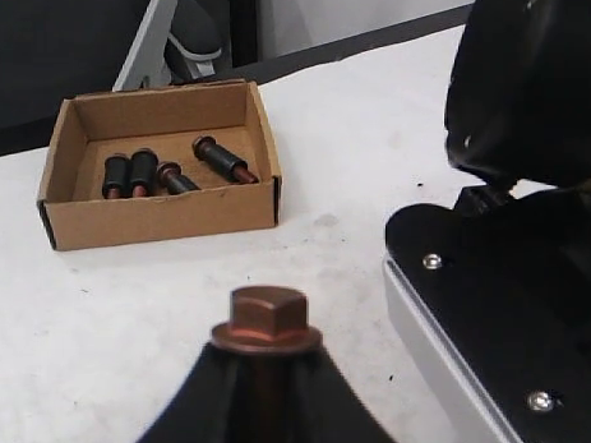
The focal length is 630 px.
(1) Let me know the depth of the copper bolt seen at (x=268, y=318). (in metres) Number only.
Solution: 0.109
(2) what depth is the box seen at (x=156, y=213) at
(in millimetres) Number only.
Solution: 397
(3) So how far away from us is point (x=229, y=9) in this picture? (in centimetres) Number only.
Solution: 149.4
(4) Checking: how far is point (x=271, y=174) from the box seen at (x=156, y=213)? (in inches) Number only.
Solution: 3.1
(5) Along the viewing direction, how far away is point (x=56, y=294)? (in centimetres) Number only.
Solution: 37.1
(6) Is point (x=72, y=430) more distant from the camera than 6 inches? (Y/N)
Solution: Y
